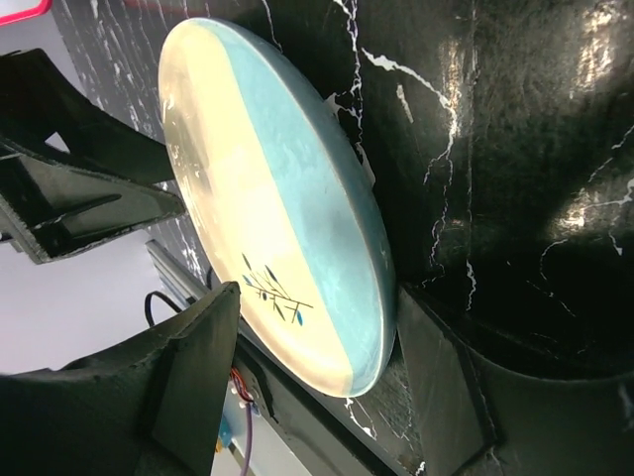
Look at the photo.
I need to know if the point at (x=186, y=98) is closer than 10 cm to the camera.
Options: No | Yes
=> No
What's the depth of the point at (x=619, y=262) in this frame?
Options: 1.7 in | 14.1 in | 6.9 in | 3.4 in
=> 3.4 in
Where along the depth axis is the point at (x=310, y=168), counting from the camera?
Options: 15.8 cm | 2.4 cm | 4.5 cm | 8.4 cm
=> 15.8 cm
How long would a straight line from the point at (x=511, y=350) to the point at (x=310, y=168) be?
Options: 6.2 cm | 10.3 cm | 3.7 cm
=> 10.3 cm
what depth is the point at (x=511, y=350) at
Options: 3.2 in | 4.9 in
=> 3.2 in
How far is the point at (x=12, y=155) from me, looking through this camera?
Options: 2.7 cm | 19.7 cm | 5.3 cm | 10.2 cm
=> 19.7 cm
